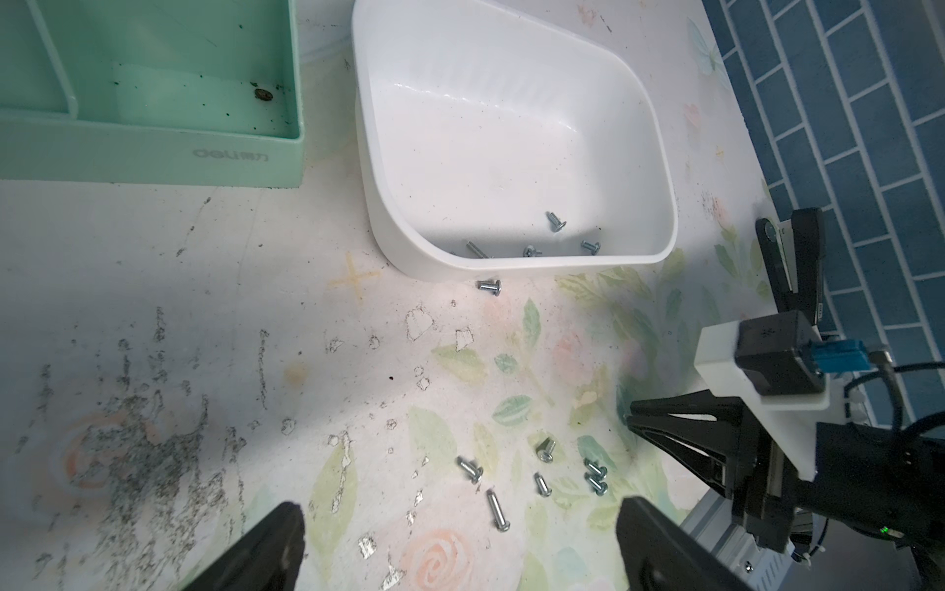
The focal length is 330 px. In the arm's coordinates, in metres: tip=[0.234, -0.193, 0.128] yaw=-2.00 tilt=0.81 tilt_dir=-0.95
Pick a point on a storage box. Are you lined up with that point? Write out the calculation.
Storage box: pixel (486, 142)
Where the gripper would land if lowered straight down: (371, 443)
Gap right in the picture ~ 0.079 m
Gap up in the picture ~ 0.215 m
Picture right, in the arm's axes = (cos(yaw), sin(yaw)) = (cos(-2.00), sin(-2.00)) = (-0.416, -0.909)
Picture up, in the arm's axes = (-sin(yaw), cos(yaw)) = (0.909, -0.416)
Move = gap right * picture right + gap up * picture up = 0.079 * (-0.416, -0.909) + 0.215 * (0.909, -0.416) = (0.163, -0.161) m
Goal = tip + move = (0.234, -0.193) + (0.163, -0.161) = (0.397, -0.354) m
Length of the move = sqrt(0.163**2 + (-0.161)**2) = 0.229 m
Lined up (within 0.02 m)? 0.229 >= 0.02, so no
